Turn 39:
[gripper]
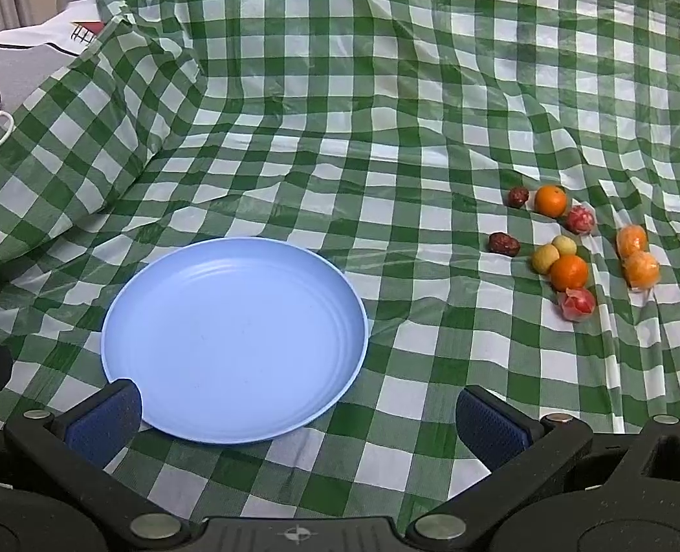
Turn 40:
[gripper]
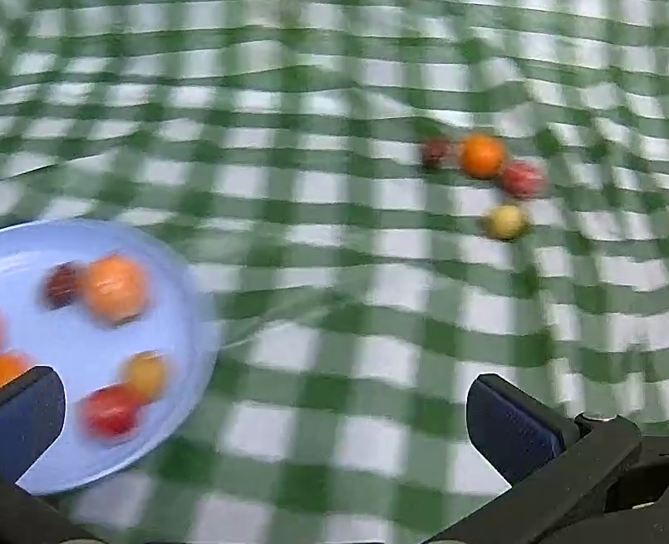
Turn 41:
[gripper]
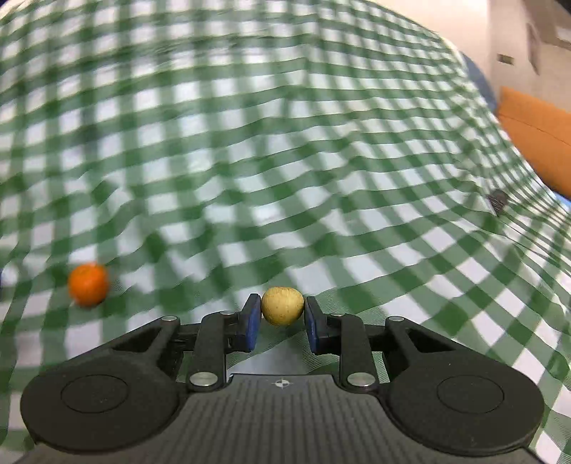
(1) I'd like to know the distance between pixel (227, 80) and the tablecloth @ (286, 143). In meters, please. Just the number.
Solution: 0.139
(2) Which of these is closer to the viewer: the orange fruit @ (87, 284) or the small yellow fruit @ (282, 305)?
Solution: small yellow fruit
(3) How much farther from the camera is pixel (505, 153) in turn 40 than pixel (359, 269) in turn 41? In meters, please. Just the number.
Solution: 0.284
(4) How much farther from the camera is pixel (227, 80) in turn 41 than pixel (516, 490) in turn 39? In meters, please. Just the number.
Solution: 0.284
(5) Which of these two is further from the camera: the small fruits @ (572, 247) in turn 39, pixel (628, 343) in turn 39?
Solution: small fruits @ (572, 247) in turn 39
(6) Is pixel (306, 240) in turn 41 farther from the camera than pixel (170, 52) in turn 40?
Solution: No
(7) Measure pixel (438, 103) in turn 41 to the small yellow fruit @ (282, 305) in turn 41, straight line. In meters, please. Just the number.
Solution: 0.598
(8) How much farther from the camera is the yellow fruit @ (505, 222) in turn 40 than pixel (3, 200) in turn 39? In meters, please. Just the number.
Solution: 0.096
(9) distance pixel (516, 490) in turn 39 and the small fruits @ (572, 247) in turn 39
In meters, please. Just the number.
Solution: 0.429
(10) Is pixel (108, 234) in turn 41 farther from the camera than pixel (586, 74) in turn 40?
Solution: No
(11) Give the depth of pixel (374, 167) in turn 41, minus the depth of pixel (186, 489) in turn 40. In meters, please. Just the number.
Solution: 0.064
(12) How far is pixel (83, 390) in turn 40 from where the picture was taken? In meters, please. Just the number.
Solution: 0.317
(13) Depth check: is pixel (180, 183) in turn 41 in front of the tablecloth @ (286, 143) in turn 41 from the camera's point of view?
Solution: Yes
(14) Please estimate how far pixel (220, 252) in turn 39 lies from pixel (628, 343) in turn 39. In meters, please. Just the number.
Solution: 0.371
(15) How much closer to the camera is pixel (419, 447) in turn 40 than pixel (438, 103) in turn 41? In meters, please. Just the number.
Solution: 0.159
